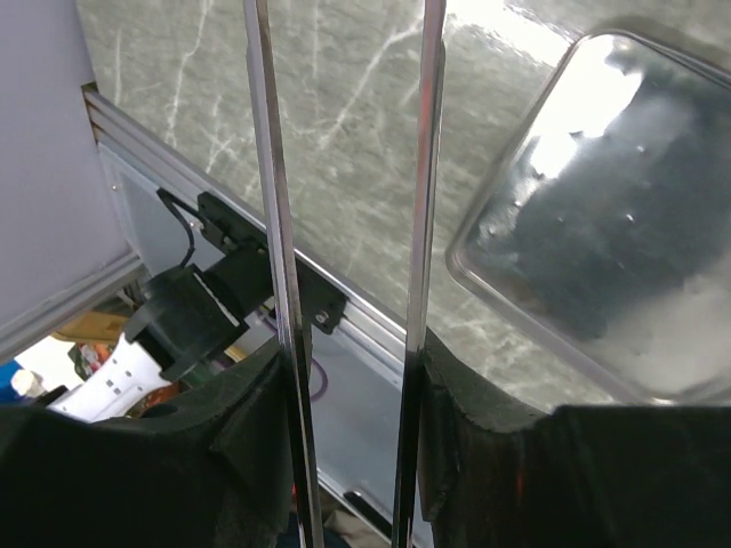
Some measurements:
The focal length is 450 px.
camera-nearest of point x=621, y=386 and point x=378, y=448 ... point x=621, y=386
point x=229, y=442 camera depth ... 68 millimetres
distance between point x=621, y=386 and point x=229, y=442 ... 313 millimetres
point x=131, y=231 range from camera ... 663 millimetres
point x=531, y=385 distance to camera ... 361 millimetres
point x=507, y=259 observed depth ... 303 millimetres
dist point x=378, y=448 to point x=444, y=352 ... 534 millimetres
